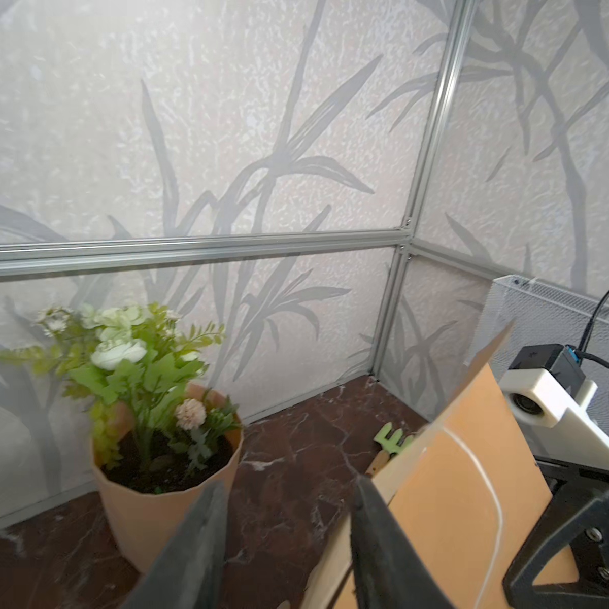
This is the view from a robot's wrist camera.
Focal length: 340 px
| gripper-frame offset to the flower pot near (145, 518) | left 6.6 inches, down 12.0 inches, forward 7.4 inches |
| left or right from the fingertips to the potted plant | left |
| fingers to the potted plant forward along the gripper's axis | 11.3 inches |
